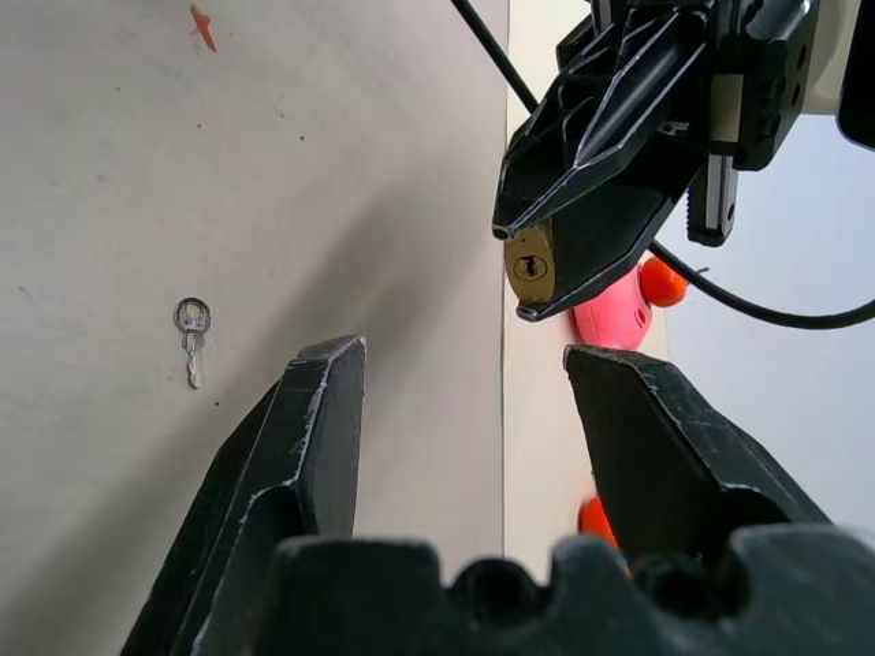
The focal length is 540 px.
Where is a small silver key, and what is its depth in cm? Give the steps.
Position in the image: (193, 343)
Edge pixels: (191, 298), (191, 387)
Size in pixels = 387 - 298 = 89 px
Real size ≈ 2.4 cm
Distance from the camera = focal length × real size / size in pixels = 540 × 2.4 / 89 = 14.6 cm
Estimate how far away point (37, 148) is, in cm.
12.1
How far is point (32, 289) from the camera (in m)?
0.115
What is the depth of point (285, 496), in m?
0.062
